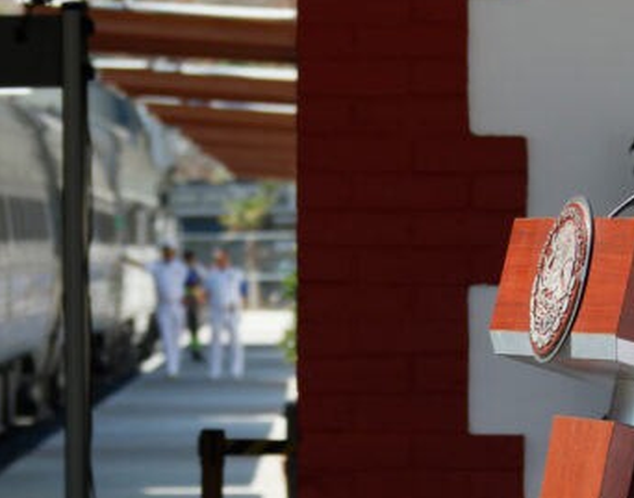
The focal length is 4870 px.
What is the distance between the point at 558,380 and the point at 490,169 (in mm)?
584

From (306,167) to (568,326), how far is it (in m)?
6.78

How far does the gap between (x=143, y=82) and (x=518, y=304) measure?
140 ft

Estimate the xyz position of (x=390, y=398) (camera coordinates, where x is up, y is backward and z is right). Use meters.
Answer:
(-0.39, -12.78, 0.19)

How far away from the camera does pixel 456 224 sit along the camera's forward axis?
1280 cm

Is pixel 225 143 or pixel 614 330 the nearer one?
pixel 614 330

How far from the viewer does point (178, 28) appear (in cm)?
3633

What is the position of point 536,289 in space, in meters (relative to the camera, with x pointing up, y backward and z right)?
(-0.05, -6.39, 0.29)

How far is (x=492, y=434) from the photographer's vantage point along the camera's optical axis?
12.8 m

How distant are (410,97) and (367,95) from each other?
4.5 inches

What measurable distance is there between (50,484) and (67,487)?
21429mm

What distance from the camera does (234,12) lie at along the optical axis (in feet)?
117

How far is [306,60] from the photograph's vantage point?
12.7m

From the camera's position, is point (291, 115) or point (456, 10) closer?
point (456, 10)

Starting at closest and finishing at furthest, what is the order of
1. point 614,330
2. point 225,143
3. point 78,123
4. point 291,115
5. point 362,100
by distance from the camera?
point 614,330 < point 362,100 < point 78,123 < point 291,115 < point 225,143

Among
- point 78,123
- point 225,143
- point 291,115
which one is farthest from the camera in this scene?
point 225,143

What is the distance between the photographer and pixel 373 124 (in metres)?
12.8

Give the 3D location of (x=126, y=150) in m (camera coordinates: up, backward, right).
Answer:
(1.51, -74.96, -2.92)

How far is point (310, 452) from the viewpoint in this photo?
41.8 feet

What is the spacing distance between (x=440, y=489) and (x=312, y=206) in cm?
82

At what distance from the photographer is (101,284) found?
62525 millimetres

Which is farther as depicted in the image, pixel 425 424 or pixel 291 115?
pixel 291 115

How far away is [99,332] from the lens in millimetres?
60444
